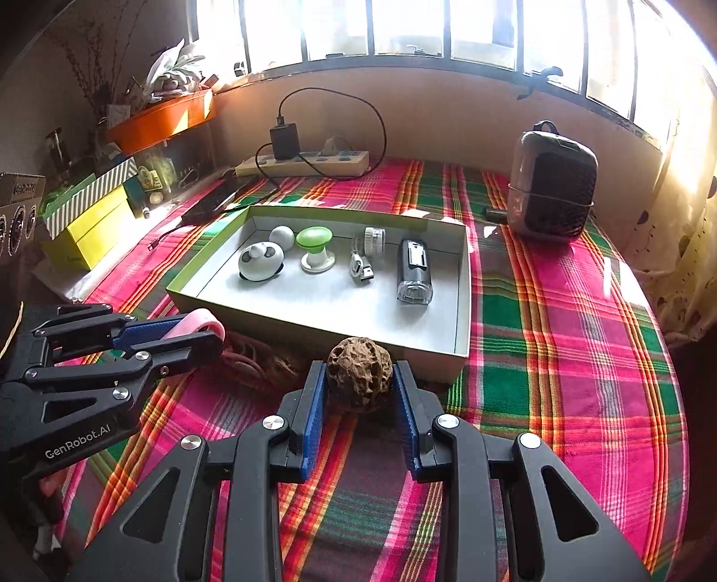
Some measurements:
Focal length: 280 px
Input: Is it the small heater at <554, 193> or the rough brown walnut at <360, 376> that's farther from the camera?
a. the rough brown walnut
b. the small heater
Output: b
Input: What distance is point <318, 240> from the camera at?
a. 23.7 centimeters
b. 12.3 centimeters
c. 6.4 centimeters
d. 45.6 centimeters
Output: a
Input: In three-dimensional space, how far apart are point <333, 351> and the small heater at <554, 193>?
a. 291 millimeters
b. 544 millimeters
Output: a
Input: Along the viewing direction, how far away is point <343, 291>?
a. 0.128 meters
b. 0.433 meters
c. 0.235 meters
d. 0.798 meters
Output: c
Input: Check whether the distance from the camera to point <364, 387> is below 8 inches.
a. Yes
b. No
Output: a
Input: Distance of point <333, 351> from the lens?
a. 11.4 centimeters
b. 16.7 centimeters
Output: a
